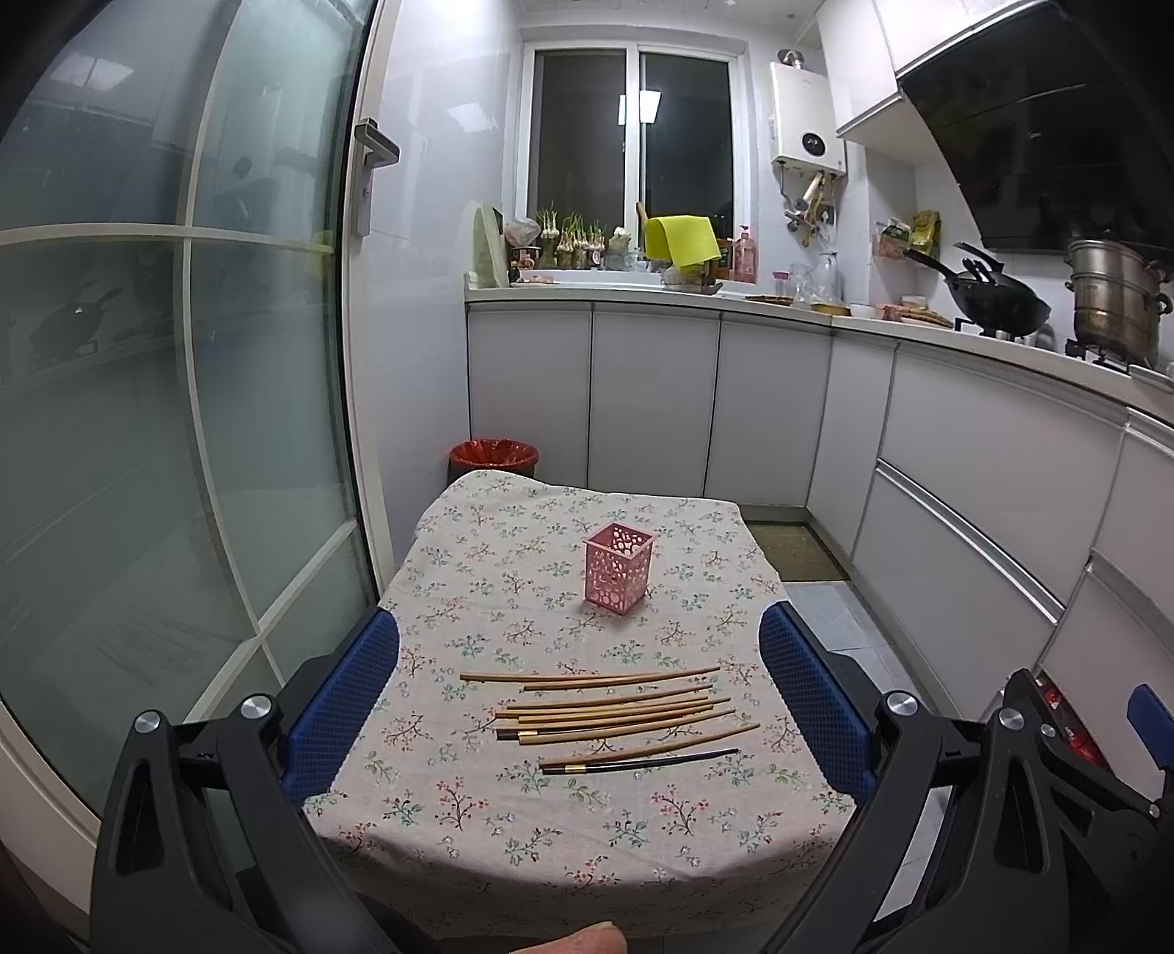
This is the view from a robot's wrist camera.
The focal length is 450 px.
Operator: How far is the floral-clothed table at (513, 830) away from the pink perforated holder at (617, 566) in inches? Answer in JSON.
Robot: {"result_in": 14}
Operator: Is the breadth of the pink perforated holder smaller than 9 inches? Answer in JSON.
Robot: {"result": true}
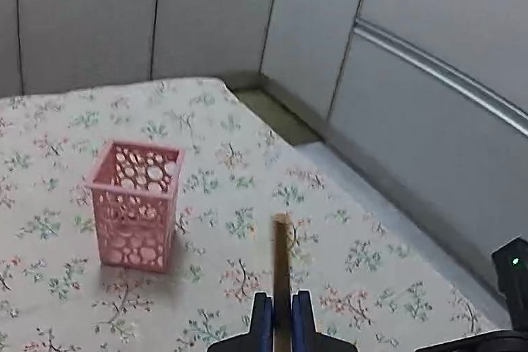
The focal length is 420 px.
Operator: How far is the wooden chopstick at (282, 258) away from the pink perforated holder at (137, 205) in inches? Answer in JSON.
Robot: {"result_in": 10}
